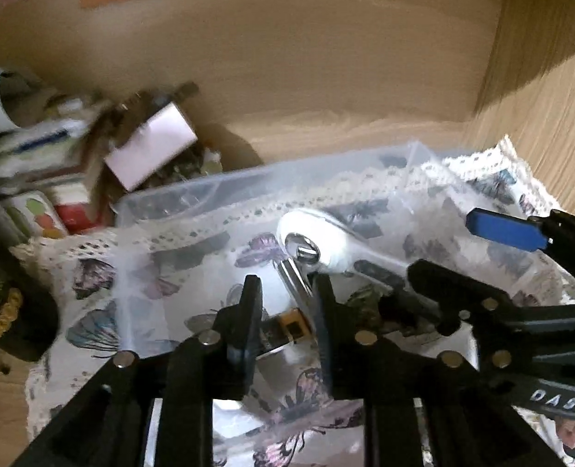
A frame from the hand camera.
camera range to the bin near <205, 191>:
0.191m.
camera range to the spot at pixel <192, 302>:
0.198m.
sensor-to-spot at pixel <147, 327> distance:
0.177m.
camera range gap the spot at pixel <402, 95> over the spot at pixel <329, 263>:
0.107m.
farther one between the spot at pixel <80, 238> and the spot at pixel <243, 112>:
The spot at pixel <243, 112>.
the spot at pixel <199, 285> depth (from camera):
0.208m.
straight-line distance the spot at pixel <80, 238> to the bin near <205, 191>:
0.107m.
